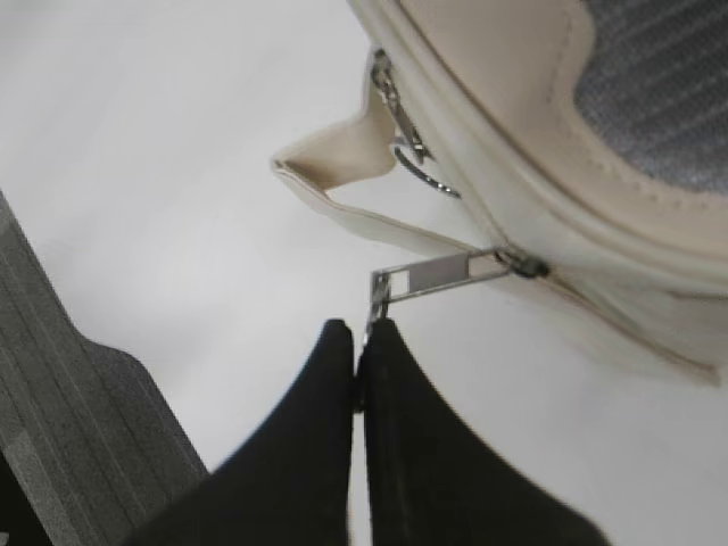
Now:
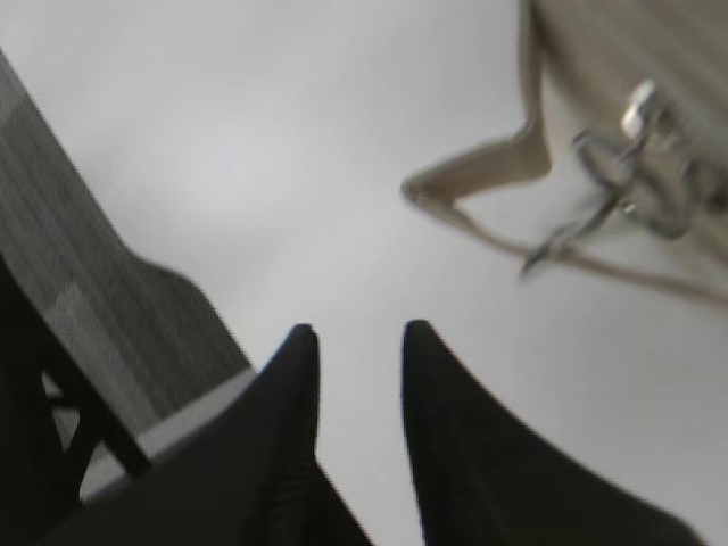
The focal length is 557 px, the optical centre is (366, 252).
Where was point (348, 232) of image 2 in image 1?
[283, 295]
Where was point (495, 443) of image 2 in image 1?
on the gripper
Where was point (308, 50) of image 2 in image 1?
[249, 139]
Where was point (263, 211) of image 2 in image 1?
[203, 283]
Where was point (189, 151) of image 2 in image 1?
[137, 236]
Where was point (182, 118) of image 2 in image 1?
[133, 207]
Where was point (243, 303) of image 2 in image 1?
[180, 377]
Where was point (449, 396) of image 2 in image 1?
on the gripper
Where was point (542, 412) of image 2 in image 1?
hidden
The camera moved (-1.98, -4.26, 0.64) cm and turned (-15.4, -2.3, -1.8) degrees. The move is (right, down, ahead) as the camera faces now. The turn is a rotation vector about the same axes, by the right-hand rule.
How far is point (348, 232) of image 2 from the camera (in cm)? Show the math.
Match in image 1: (283, 295)
Lens distortion: small
Corrected for the turn = (283, 295) rotated by (15.4, 2.3, 1.8) degrees = (306, 142)
Shift in y = 142 - 232 = -90 px
Pixels from centre = 142 - 252 = -110 px
Depth = (focal length × move down - pixels from centre × move ahead) / shift = (557 × (-4.26) - (-110) × 0.64) / (-90) = (-2372.82 - (-70.4)) / (-90) = -2302.42 / (-90) = 25.6 cm
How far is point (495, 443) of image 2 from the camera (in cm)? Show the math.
Match in image 1: it moves with the camera, so can't triangulate
Estimated depth ≈ 7.5 cm
